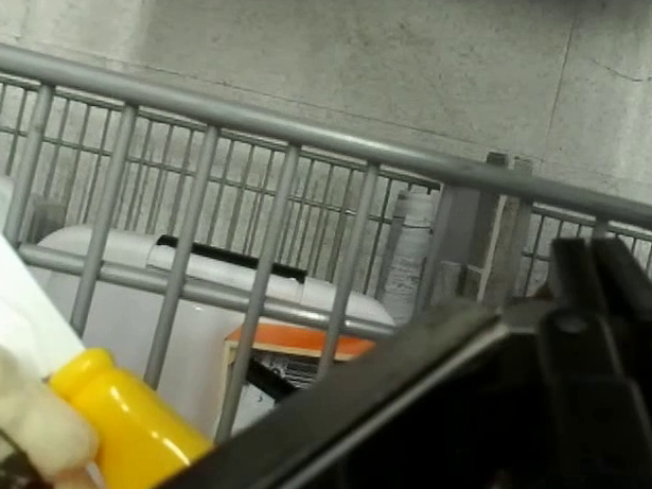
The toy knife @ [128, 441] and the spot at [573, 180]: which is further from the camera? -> spot at [573, 180]
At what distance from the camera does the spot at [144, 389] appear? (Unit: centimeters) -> 19.7
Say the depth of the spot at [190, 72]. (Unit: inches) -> 37.0
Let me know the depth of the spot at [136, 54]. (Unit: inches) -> 37.2
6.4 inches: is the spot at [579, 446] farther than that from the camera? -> No
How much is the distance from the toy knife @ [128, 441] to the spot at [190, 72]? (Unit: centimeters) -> 79.8
